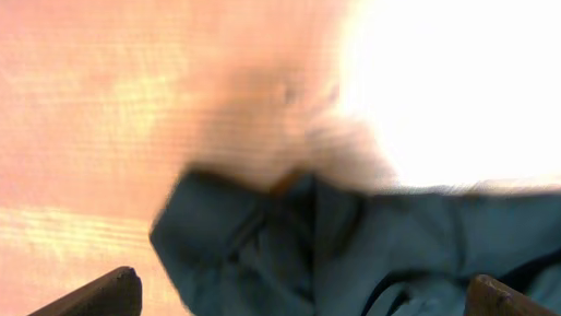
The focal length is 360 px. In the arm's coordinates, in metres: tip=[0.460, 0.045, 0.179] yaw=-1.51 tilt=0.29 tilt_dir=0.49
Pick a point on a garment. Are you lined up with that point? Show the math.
Garment: at (322, 271)
Where the gripper would land: (334, 159)
Gap right in the picture ≈ -0.006 m
Gap up in the picture ≈ -0.086 m
Picture right, in the arm's axes = (cos(yaw), sin(yaw)) = (cos(-1.51), sin(-1.51)) = (0.061, -0.998)
Picture up, in the arm's axes = (-sin(yaw), cos(yaw)) = (0.998, 0.061)
Move = gap right × picture right + gap up × picture up = -0.006 × (0.061, -0.998) + (-0.086) × (0.998, 0.061) = (-0.086, 0.001) m
Target = tip + move = (0.460, 0.045) + (-0.086, 0.001) = (0.374, 0.046) m
Distance to move = √((-0.086)² + 0.001²) = 0.086 m
Lined up (within 0.02 m)? 0.086 ≥ 0.02, so no
